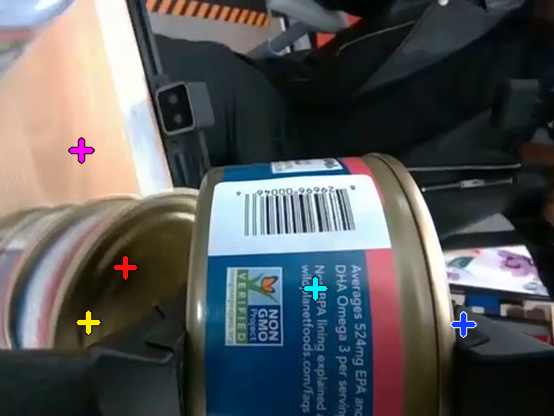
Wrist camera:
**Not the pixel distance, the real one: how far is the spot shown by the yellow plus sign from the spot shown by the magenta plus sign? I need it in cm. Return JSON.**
{"value_cm": 17.2}

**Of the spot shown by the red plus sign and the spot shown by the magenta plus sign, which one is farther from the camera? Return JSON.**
{"value": "spot shown by the magenta plus sign"}

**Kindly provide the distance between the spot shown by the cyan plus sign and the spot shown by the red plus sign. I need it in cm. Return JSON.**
{"value_cm": 8.6}

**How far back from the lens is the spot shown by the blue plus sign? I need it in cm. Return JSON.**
{"value_cm": 6.8}

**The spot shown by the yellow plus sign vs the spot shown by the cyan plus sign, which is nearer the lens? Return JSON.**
{"value": "spot shown by the cyan plus sign"}

